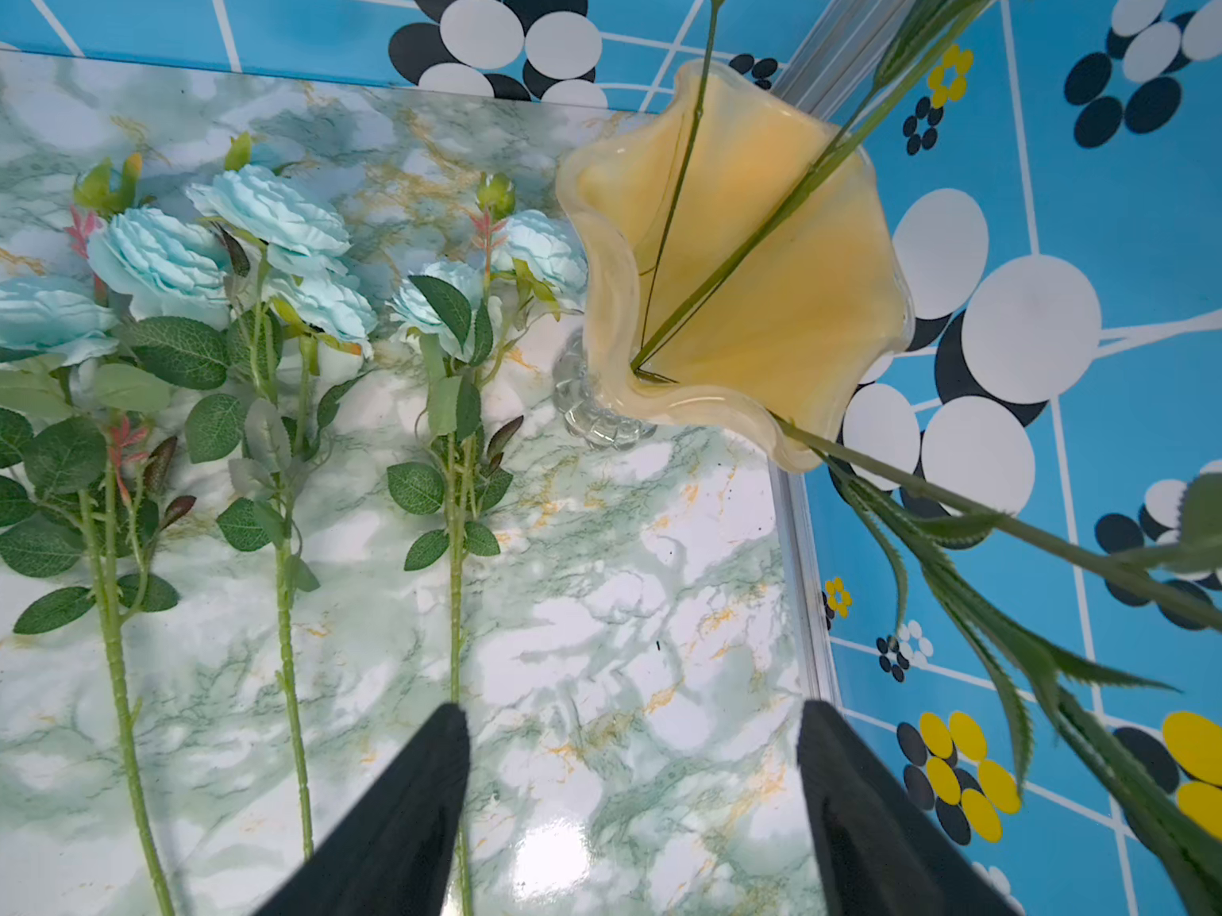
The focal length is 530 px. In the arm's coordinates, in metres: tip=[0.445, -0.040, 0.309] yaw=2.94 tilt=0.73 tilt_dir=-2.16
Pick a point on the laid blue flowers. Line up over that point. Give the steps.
Laid blue flowers: pixel (159, 259)
Spot straight below the gripper: (485, 594)
Gap right in the image ≈ -0.184 m
Gap up in the image ≈ 0.167 m
Image right, in the arm's axes = (cos(yaw), sin(yaw)) = (cos(2.94), sin(2.94)) = (-0.980, 0.200)
Image up, in the arm's axes = (-sin(yaw), cos(yaw)) = (-0.200, -0.980)
Move = gap right × image right + gap up × image up = -0.184 × (-0.980, 0.200) + 0.167 × (-0.200, -0.980) = (0.147, -0.200) m
New position = tip + move = (0.445, -0.040) + (0.147, -0.200) = (0.592, -0.240) m
Length of the move = √(0.147² + (-0.200)²) = 0.248 m
Lined up to begin with (within 0.02 m)? 0.248 ≥ 0.02, so no
